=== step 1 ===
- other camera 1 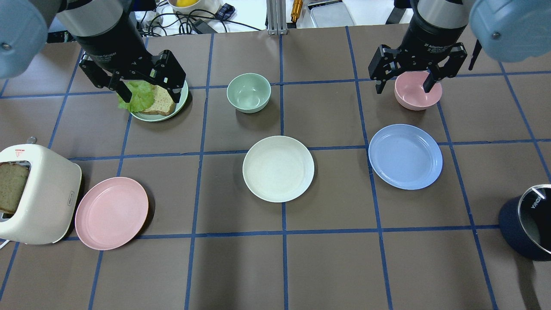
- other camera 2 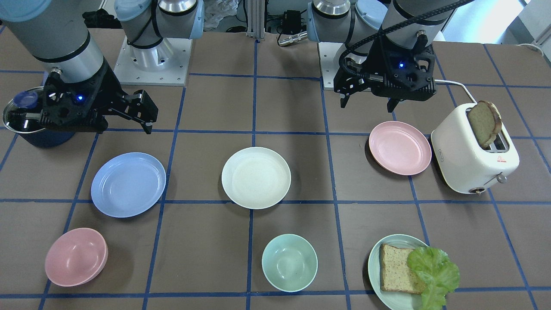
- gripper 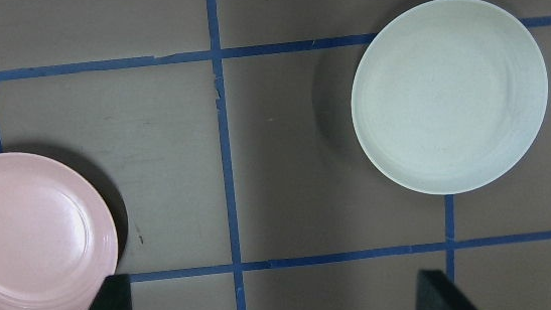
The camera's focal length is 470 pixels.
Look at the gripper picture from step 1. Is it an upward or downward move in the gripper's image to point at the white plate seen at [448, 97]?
up
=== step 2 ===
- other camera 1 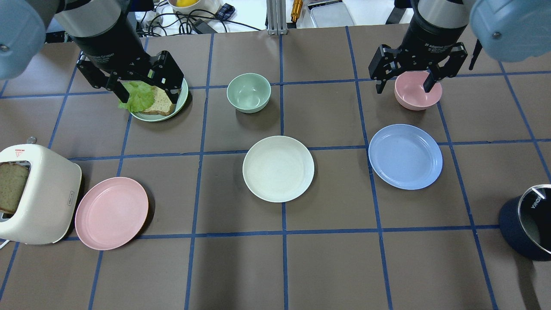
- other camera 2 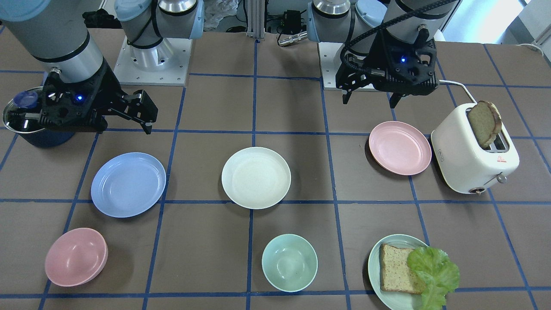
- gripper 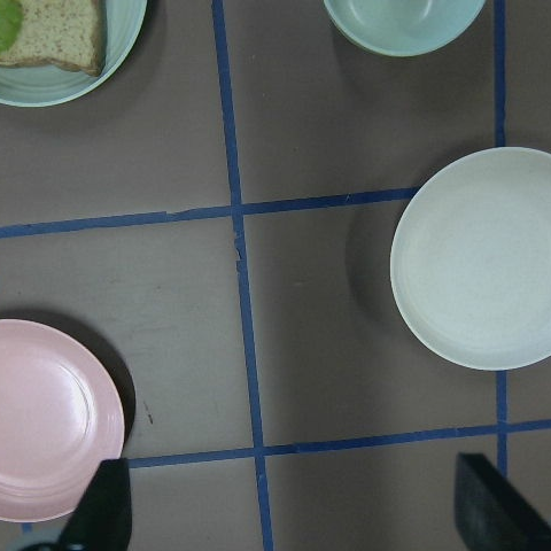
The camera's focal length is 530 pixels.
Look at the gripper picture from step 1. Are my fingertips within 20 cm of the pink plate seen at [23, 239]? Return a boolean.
false
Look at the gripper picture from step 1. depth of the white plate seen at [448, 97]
49.2 cm
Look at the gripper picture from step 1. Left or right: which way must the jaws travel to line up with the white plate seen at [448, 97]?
right
